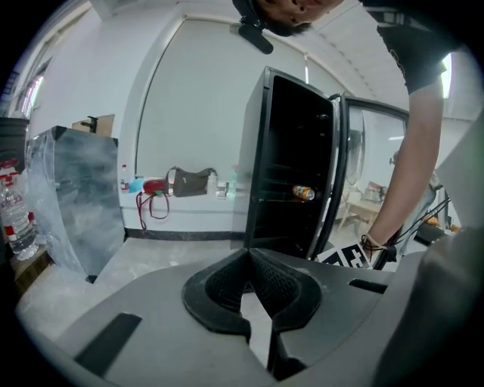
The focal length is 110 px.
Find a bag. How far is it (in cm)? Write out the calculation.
Pixel: (189, 184)
Opposite edges: (190, 172), (190, 196)
Apparent size = 196 - 172 = 24 px
Real size ~ 18.4 cm
Distance = focal length * real size / apparent size = 110 * 18.4 / 24 = 84.3 cm
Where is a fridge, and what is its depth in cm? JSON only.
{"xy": [298, 134], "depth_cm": 62.1}
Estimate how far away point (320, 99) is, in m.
0.391
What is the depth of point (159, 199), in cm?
72.6
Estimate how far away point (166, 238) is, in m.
0.806
